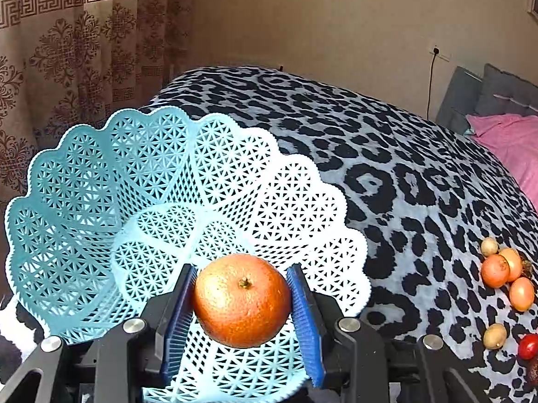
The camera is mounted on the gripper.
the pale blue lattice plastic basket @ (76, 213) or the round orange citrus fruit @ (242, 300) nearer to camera The round orange citrus fruit.
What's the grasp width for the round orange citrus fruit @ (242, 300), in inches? Around 1.5 in.
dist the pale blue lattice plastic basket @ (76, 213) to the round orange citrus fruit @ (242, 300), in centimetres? Around 12.9 cm.
